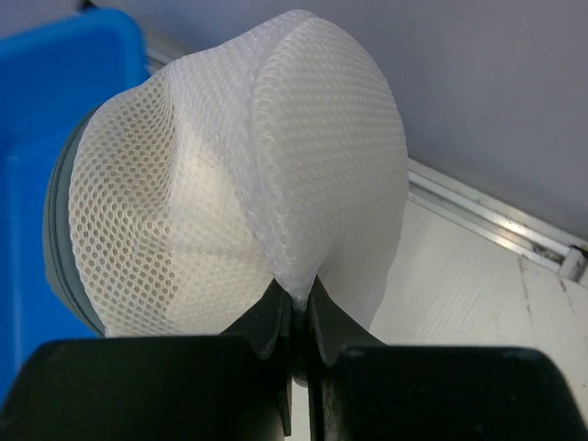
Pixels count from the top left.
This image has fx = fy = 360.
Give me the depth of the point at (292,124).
4.7 inches
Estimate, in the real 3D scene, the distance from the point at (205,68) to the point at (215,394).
5.4 inches
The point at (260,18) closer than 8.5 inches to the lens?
no
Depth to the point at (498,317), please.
12.8 inches
